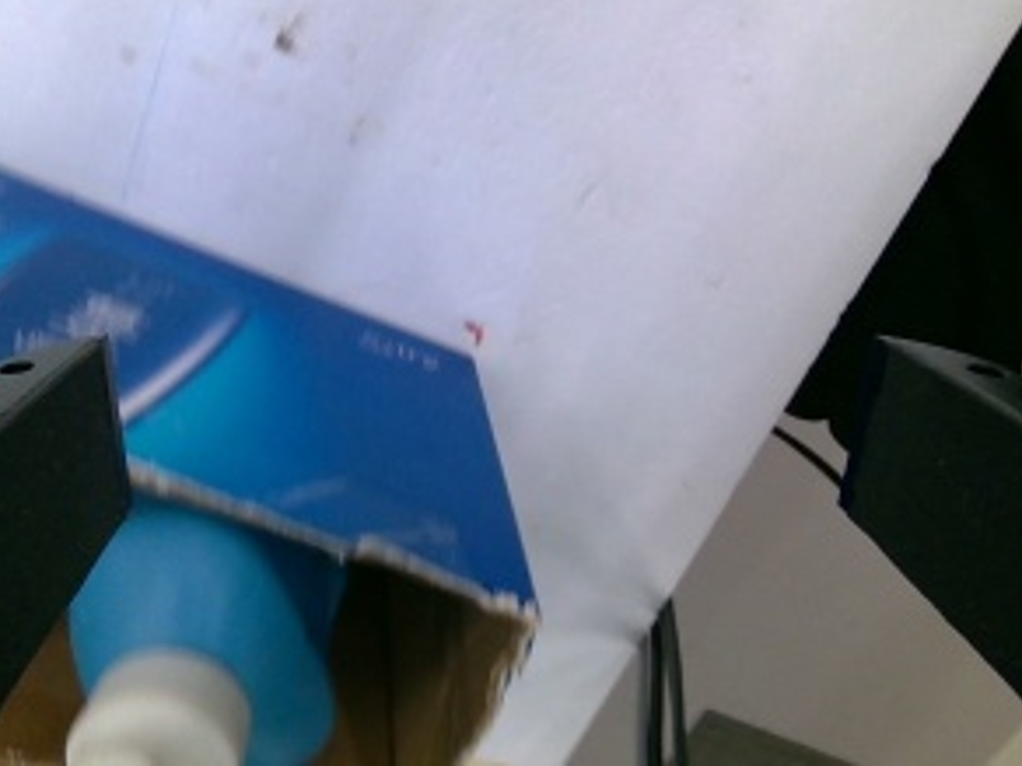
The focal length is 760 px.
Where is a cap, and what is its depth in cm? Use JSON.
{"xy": [155, 722], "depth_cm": 13.9}
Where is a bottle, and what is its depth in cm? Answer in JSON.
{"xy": [201, 620], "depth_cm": 15.9}
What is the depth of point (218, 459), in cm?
16.8
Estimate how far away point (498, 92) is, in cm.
29.0
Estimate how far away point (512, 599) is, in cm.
16.9
